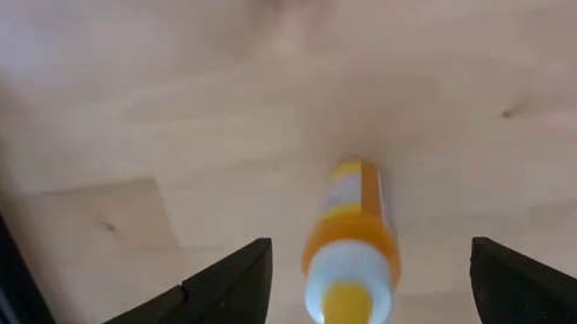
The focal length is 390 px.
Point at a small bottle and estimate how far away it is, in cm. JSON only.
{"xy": [352, 264], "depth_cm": 12.1}
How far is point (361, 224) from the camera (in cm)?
13.4
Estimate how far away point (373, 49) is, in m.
0.18
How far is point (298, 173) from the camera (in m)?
0.21
